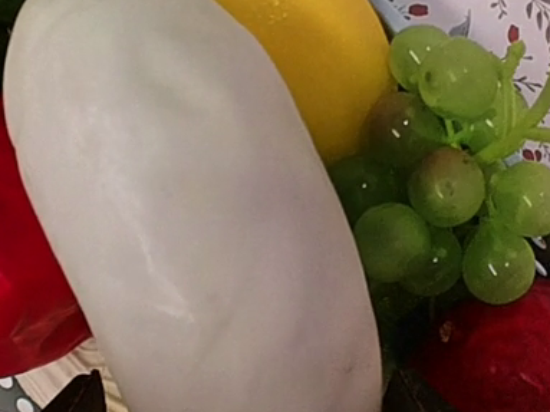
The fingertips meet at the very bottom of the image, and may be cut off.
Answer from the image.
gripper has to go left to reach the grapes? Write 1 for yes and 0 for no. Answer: 0
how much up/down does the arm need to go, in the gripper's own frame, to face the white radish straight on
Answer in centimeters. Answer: Shift 4.8 centimetres up to line up.
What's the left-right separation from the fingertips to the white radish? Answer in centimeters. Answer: It comes to 0.8 centimetres to the left.
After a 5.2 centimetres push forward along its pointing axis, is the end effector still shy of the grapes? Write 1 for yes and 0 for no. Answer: 0
